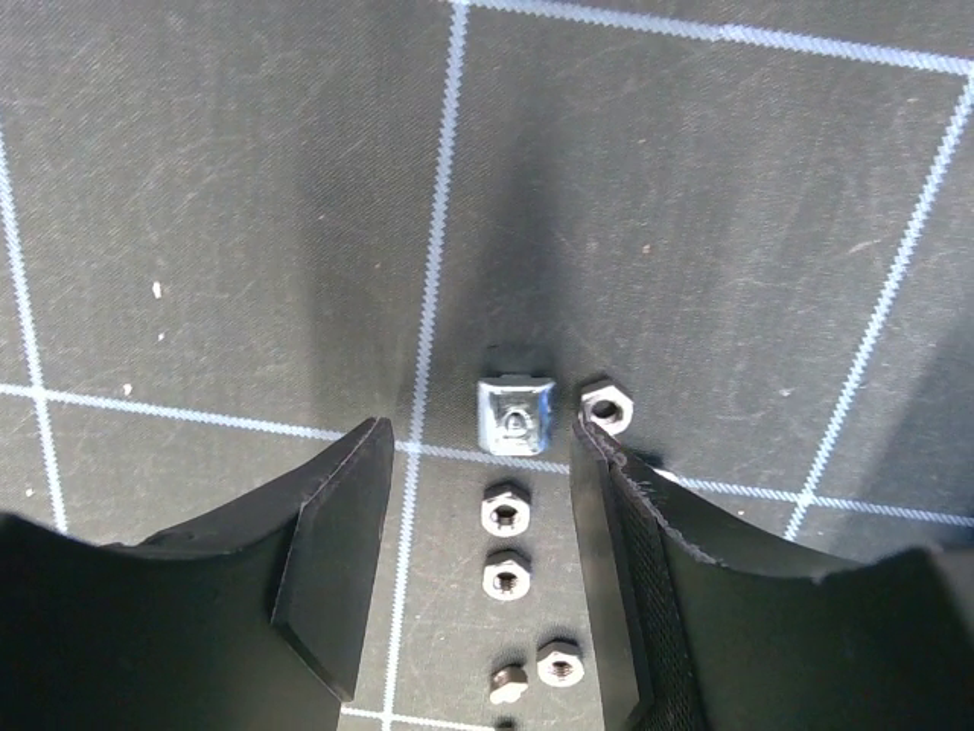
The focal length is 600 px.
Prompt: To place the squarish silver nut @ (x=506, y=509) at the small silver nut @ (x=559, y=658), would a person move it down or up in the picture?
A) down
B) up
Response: A)

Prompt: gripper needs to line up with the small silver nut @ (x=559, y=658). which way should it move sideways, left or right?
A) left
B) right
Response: B)

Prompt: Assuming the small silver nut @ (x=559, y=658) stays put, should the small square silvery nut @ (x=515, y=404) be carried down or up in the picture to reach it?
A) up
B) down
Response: B)

